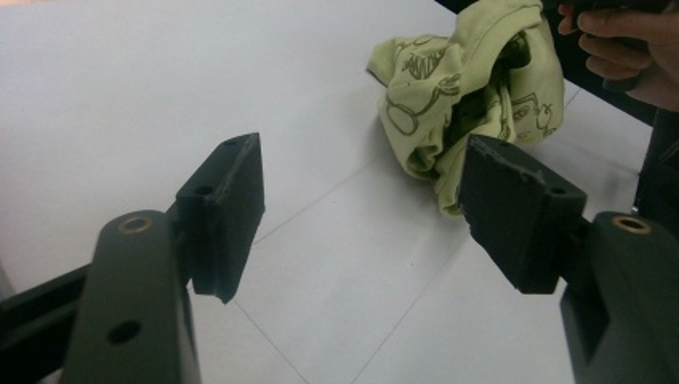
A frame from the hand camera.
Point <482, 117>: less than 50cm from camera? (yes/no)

yes

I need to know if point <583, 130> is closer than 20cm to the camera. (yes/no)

no

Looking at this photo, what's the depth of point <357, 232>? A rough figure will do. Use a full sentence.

The depth of point <357, 232> is 24cm.

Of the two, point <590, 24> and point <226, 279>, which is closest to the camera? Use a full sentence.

Point <590, 24> and point <226, 279> differ in depth, and the closer of them is point <226, 279>.

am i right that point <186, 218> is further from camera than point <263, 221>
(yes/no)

no

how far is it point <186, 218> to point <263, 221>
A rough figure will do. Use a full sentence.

Measured in 3D, the distance from point <186, 218> to point <263, 221> is 14cm.

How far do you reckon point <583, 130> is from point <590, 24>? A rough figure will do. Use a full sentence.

Point <583, 130> and point <590, 24> sit about 20cm from each other.

